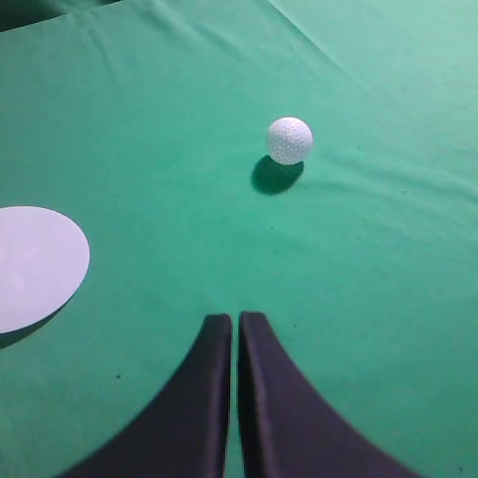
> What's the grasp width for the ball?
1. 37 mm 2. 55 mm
1.
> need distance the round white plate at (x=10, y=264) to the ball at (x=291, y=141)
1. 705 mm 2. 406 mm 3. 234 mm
3.
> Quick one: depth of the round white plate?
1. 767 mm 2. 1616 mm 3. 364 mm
3.
